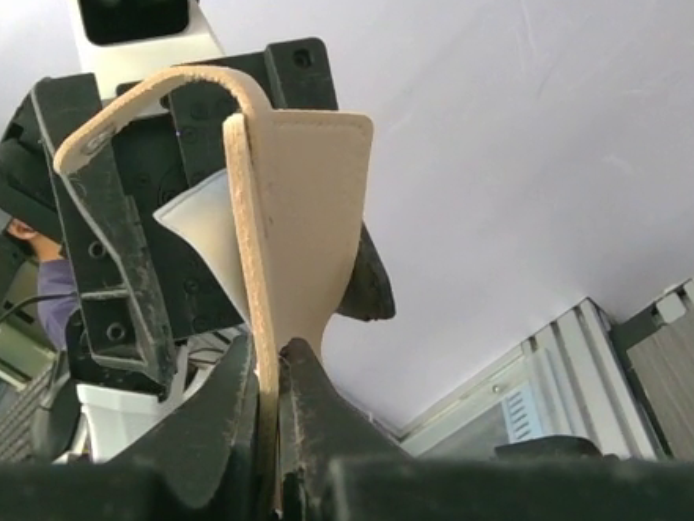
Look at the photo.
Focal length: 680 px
1. Which is nearer to us in this shot, the point at (24,18) or the point at (118,85)?
The point at (118,85)
2. Is the point at (143,230) farther from the camera than the point at (680,214), or is it the other way around?
The point at (680,214)
3. Which one's further back, the point at (104,414) or the point at (457,236)?
The point at (457,236)
4. What's the distance from my viewpoint to the point at (425,197)?
69.2 cm
5. need distance the point at (118,85) to the point at (457,236)
51.4 cm
